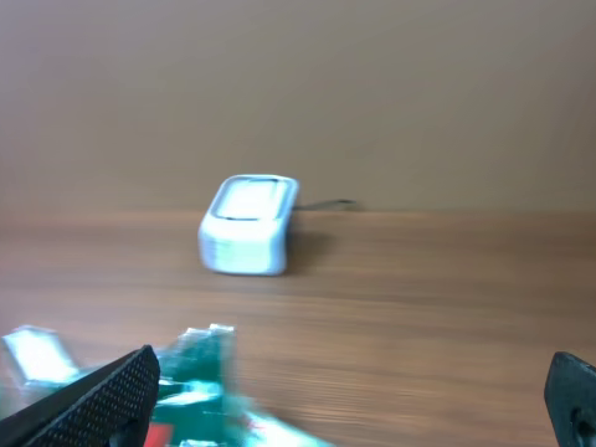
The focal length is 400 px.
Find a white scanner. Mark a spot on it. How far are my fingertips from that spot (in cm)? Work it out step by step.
Where the fingertips would meet: at (351, 370), depth ≈ 9.5 cm
White scanner: at (247, 217), depth ≈ 49.2 cm
Forward = object depth - fingertip depth = 49.2 - 9.5 = 39.7 cm
Right of the fingertips ≈ -12.8 cm
Down from the fingertips ≈ -4.0 cm
Straight-line distance = sqrt(forward^2 + right^2 + down^2) = sqrt(39.7^2 + (-12.8)^2 + (-4.0)^2) = 41.9 cm
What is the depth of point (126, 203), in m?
0.72
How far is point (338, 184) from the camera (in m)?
0.63
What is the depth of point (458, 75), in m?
0.54
